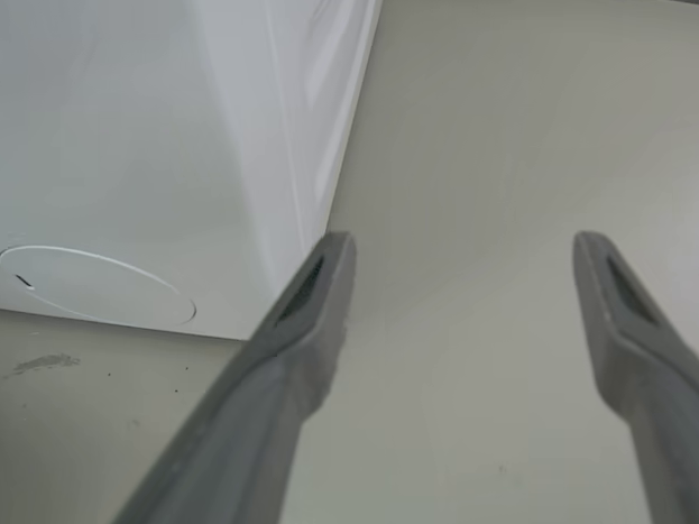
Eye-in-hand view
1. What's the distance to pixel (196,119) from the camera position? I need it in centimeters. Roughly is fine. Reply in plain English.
Pixel (196,119) is at a depth of 23 centimeters.
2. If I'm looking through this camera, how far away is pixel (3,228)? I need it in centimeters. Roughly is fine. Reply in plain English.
The camera sees pixel (3,228) at a depth of 33 centimeters.
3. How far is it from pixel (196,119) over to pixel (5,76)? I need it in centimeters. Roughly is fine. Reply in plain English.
The distance of pixel (196,119) from pixel (5,76) is about 7 centimeters.
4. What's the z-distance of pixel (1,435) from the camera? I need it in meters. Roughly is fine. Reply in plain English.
Looking through the camera, pixel (1,435) is about 0.43 meters away.
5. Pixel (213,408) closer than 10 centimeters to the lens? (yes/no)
Yes.
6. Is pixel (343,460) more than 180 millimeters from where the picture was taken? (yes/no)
Yes.
